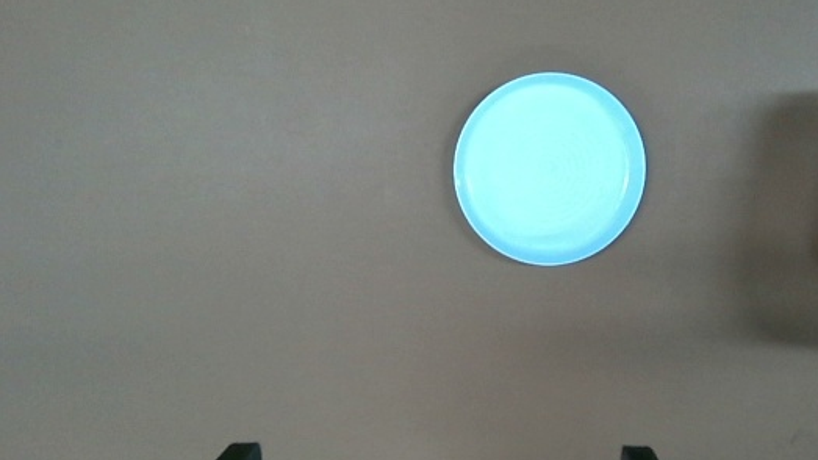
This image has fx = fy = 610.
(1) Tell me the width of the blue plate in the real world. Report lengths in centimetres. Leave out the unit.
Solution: 18.7
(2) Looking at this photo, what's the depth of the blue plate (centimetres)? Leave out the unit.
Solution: 60.0
